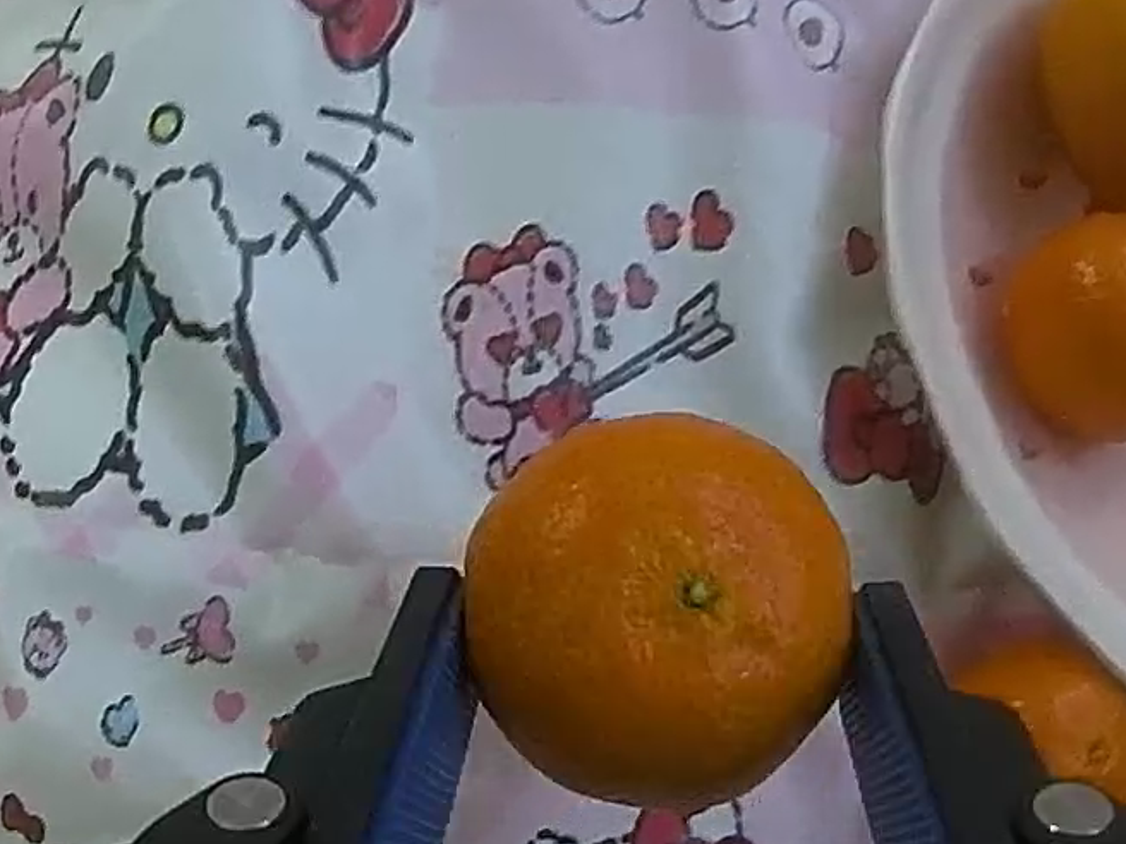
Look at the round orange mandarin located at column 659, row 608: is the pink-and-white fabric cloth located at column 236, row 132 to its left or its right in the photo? left
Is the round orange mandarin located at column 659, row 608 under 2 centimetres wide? no
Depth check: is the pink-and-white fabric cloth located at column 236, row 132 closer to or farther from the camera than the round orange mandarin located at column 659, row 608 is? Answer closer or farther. farther
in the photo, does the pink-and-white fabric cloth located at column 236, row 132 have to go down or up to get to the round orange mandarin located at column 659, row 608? down
